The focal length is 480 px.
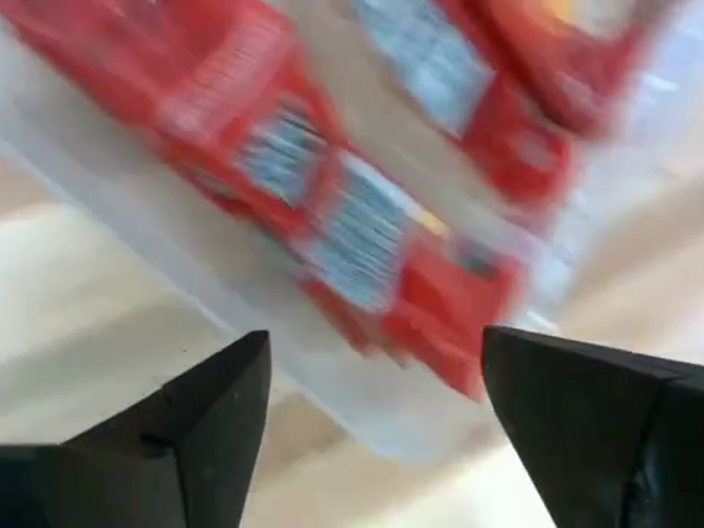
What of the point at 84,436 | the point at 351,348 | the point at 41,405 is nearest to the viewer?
the point at 84,436

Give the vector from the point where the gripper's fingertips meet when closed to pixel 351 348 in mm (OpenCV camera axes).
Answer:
(-6, 16, 96)

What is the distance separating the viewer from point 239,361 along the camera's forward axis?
8.7cm

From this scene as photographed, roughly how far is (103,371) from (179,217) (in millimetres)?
60

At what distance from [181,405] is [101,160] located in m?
0.121

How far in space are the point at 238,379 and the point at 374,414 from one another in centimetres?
14.1

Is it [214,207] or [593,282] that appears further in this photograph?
[593,282]

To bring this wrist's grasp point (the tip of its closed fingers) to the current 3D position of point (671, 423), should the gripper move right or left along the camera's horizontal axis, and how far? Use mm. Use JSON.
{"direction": "right", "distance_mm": 33}

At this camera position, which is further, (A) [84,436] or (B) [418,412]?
(B) [418,412]

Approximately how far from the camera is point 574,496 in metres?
0.072

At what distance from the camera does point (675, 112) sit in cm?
31.1

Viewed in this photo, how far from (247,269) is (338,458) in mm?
92

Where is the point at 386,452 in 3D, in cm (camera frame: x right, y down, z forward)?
(1.5, 8.6, 21.6)

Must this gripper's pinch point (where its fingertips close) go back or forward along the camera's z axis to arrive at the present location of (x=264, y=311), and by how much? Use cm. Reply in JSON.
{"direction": "forward", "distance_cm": 7.7}

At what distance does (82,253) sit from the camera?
0.157 metres

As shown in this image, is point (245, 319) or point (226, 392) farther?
point (245, 319)

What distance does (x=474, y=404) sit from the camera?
240 mm

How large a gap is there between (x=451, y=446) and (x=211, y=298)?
0.139 m

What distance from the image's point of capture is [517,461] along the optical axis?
0.255m

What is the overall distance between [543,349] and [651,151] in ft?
0.917

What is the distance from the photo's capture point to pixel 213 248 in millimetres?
177

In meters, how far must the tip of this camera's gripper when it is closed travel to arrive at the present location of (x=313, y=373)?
0.094

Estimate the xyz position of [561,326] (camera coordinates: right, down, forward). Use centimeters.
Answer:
(11.6, 3.5, 26.8)

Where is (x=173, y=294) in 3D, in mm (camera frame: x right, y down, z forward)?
(-66, 11, 171)

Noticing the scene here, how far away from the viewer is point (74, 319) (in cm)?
15.6

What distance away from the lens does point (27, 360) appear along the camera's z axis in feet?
0.494

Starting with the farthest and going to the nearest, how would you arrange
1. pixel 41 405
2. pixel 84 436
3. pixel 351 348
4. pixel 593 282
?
pixel 593 282, pixel 351 348, pixel 41 405, pixel 84 436
